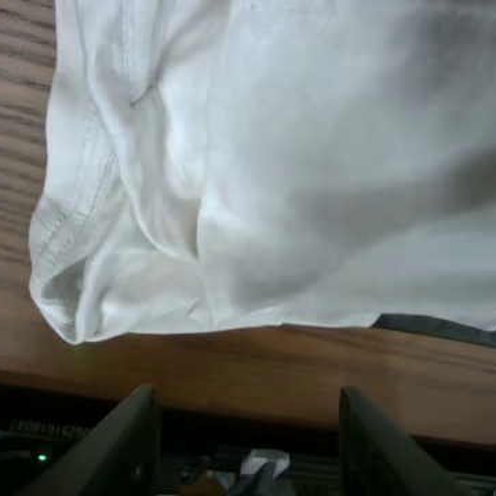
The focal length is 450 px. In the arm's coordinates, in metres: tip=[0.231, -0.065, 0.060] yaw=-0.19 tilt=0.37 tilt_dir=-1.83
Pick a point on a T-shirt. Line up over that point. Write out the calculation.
T-shirt: at (361, 164)
Where the gripper would land: (255, 221)
Gap right in the picture ≈ 0.029 m
Gap up in the picture ≈ 0.017 m
Picture right, in the arm's axes = (cos(yaw), sin(yaw)) = (cos(-0.19), sin(-0.19)) = (0.982, -0.189)
Picture up, in the arm's axes = (-sin(yaw), cos(yaw)) = (0.189, 0.982)
Move = gap right × picture right + gap up × picture up = 0.029 × (0.982, -0.189) + 0.017 × (0.189, 0.982) = (0.032, 0.011) m
New position = tip + move = (0.231, -0.065) + (0.032, 0.011) = (0.263, -0.054) m
Length of the move = √(0.032² + 0.011²) = 0.034 m
Already lined up (within 0.02 m)? 0.034 ≥ 0.02, so no
